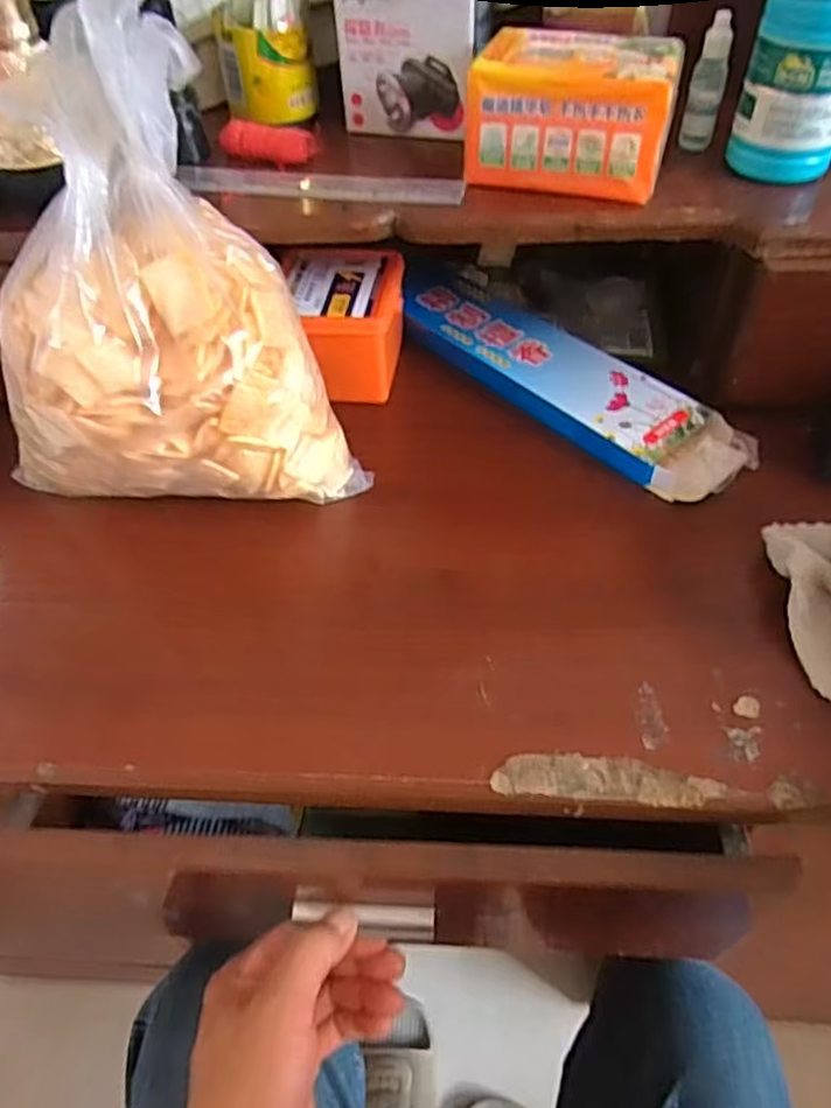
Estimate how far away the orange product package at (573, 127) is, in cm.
44.1
